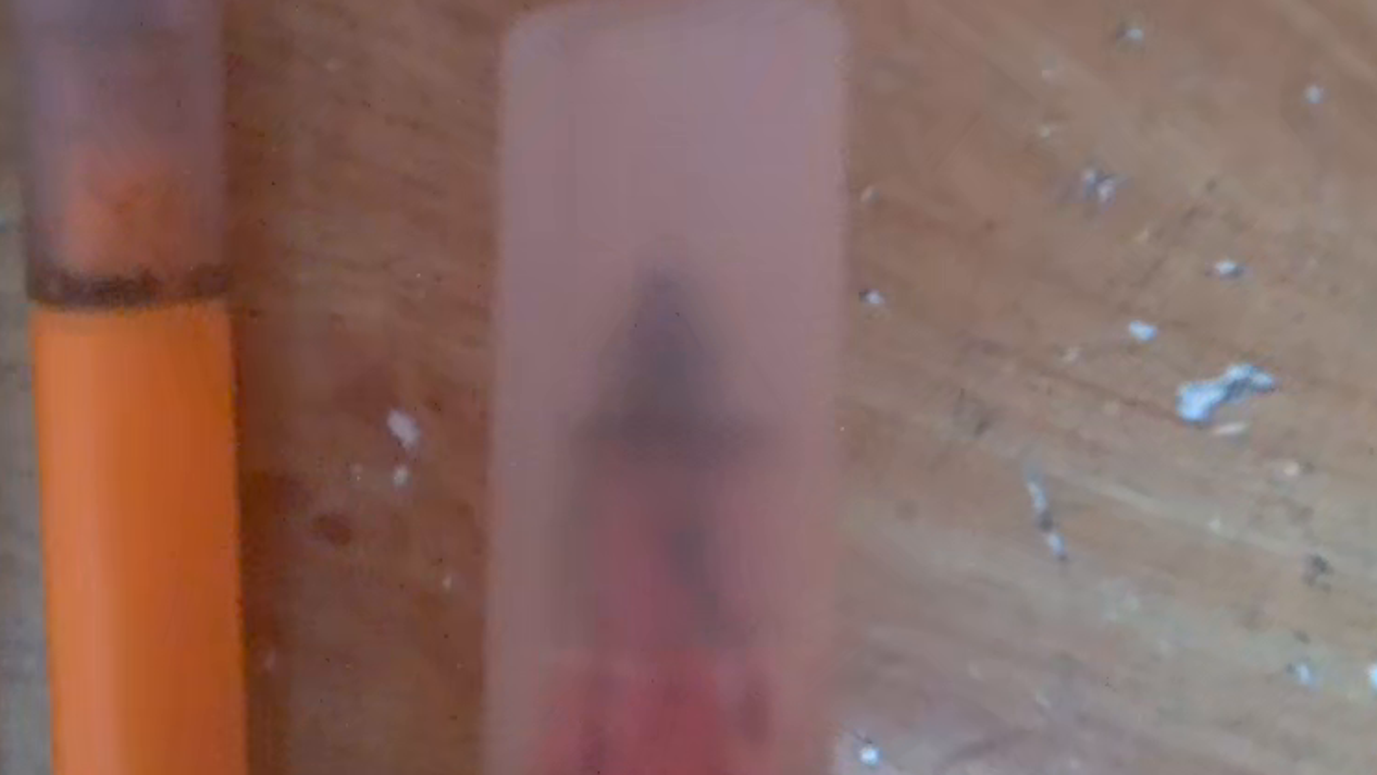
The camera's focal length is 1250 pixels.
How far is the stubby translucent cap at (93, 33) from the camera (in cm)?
9.1
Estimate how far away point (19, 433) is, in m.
0.108
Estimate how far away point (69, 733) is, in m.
0.100
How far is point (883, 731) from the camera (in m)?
0.116
